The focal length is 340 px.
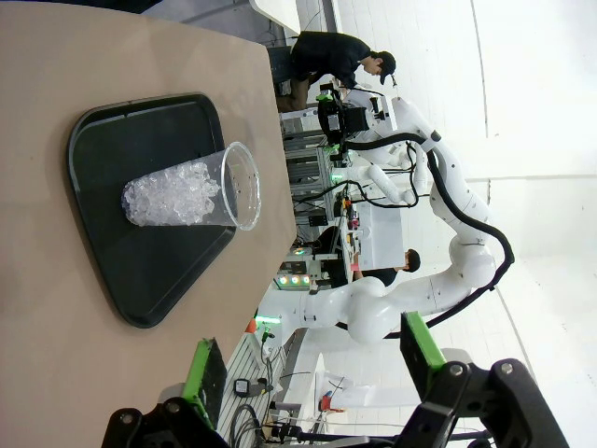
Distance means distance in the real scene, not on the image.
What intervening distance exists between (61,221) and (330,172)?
2393 millimetres

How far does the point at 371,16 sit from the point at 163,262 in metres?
4.219

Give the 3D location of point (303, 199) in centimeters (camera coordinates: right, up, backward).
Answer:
(-2.3, 35.6, -276.9)

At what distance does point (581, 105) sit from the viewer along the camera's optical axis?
9.899ft

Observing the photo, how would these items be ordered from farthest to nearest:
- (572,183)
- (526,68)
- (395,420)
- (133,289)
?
(572,183), (526,68), (395,420), (133,289)

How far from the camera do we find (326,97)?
0.587 meters

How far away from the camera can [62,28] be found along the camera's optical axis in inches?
9.08

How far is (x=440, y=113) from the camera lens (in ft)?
12.294

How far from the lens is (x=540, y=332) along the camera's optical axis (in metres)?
2.952

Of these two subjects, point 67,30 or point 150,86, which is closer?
point 67,30

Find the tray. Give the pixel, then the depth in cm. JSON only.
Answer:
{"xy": [140, 281], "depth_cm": 38.2}

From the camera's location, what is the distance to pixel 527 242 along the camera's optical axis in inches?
161.69

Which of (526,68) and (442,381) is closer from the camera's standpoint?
(442,381)

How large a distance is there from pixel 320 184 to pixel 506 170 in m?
2.783

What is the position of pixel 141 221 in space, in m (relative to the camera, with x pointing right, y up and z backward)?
(-0.192, 0.024, -0.359)

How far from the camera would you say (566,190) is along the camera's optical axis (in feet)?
11.795

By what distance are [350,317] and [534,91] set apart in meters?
4.139

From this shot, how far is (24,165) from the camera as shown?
221 millimetres
